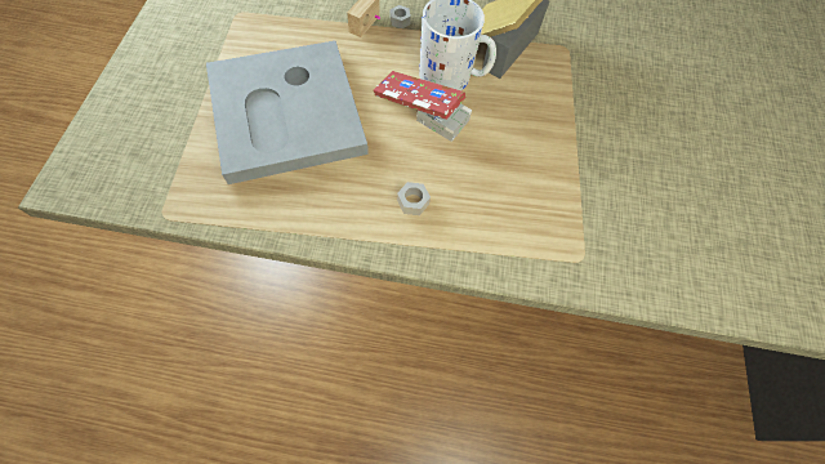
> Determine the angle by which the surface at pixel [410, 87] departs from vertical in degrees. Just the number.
73
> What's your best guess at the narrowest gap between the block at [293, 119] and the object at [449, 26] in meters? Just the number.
0.11
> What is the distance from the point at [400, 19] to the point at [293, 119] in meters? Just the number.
0.27
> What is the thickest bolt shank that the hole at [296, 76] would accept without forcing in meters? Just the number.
0.04
